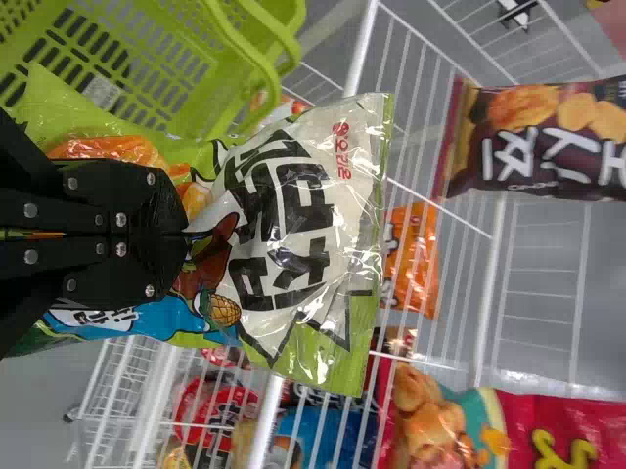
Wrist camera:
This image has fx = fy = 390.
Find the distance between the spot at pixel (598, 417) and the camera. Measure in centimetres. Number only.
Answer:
30.6
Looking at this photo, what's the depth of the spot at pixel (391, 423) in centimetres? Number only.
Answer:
35.3
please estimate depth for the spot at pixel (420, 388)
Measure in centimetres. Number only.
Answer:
34.6
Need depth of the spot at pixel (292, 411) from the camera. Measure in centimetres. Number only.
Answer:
53.7
